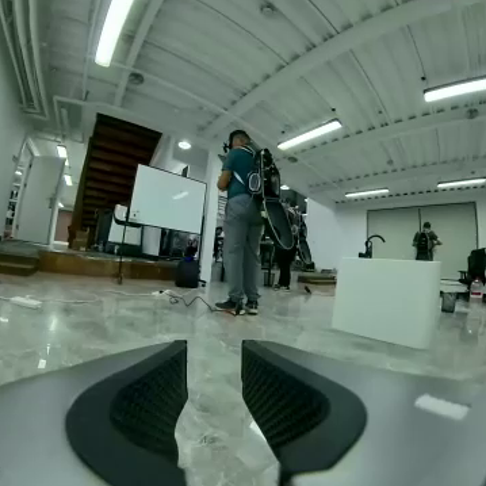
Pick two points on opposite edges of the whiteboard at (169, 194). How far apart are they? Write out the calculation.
True size ≈ 82.9 cm
Edge pixels: (164, 227), (173, 173)
Size in pixels = sqrt((173 - 164)^2 + (227 - 173)^2) = 55 px
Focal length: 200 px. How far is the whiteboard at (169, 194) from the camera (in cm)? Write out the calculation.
Depth = focal length * true size / size in pixels = 200 * 82.9 / 55 = 301.5 cm
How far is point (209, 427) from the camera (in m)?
0.446
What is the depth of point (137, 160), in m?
3.879
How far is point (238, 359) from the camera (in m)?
0.867
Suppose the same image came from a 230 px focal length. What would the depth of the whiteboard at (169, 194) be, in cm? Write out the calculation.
Depth = focal length * true size / size in pixels = 230 * 82.9 / 55 = 346.7 cm
